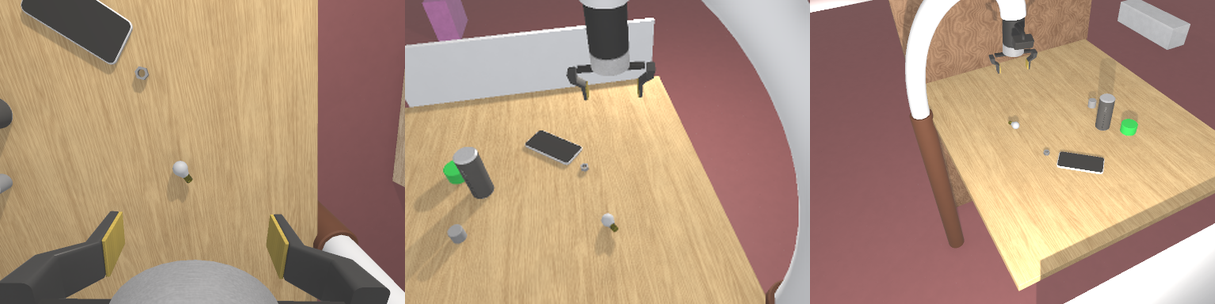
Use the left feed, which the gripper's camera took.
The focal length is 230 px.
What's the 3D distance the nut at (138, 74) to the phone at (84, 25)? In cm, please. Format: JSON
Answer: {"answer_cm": 10.5}
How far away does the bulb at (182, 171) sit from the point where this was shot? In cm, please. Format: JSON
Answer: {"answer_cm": 41.3}
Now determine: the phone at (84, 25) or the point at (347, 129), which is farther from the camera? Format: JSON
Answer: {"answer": "point at (347, 129)"}
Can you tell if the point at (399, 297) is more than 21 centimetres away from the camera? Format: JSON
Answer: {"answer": true}
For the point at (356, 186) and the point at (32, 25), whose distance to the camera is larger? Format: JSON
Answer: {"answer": "point at (356, 186)"}
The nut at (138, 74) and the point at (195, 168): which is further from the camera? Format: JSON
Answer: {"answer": "point at (195, 168)"}
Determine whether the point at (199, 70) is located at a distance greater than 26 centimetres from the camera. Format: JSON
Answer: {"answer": true}
